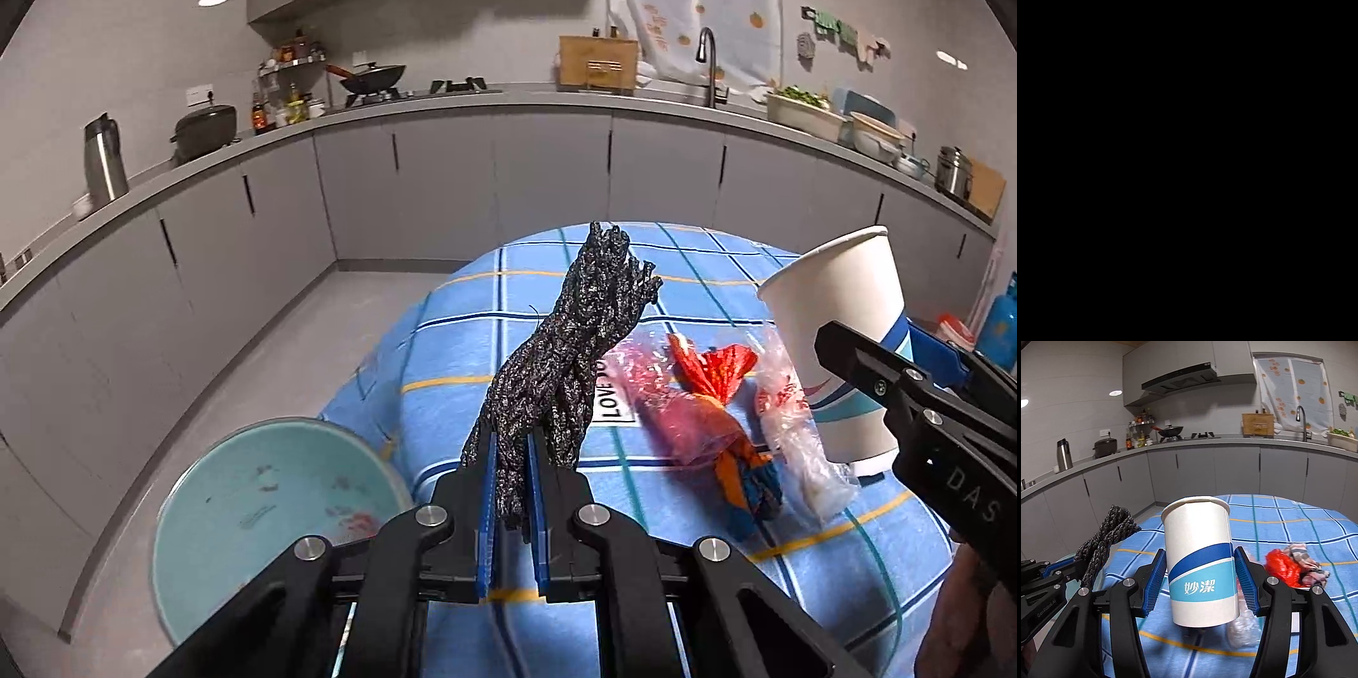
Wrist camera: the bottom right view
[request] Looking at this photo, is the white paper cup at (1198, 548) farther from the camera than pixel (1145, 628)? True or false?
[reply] false
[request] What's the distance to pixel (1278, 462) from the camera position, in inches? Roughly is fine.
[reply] The depth is 45 inches.
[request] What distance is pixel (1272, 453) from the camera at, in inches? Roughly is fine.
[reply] 45 inches, roughly.
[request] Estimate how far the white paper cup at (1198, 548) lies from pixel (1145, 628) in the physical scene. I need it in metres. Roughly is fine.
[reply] I'd say 0.16 metres.
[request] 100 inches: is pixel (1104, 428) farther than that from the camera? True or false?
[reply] false
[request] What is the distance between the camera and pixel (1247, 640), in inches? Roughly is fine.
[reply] Looks like 5 inches.
